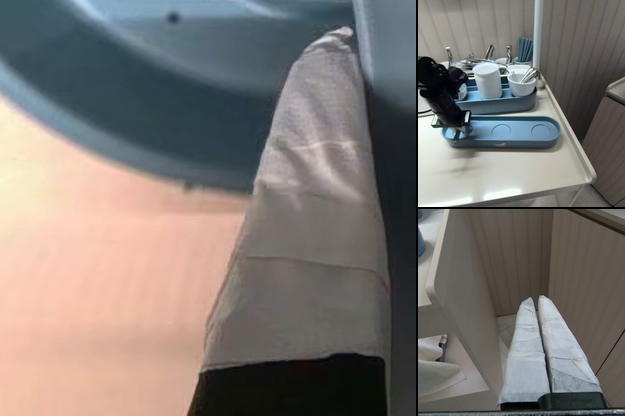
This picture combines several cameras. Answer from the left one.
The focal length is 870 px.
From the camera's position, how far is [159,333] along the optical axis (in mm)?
247

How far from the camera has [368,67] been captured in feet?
0.387

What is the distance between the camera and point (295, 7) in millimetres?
155

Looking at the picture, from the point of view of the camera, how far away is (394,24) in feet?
0.374

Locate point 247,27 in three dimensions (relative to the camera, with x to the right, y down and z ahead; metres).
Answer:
(0.008, -0.033, 0.156)

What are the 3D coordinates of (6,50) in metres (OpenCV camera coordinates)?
(-0.032, -0.026, 0.144)

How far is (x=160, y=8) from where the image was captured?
0.513 feet

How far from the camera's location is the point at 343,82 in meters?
0.118

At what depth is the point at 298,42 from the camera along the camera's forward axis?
0.512 feet

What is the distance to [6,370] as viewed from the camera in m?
0.264

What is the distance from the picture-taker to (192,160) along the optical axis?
0.150m
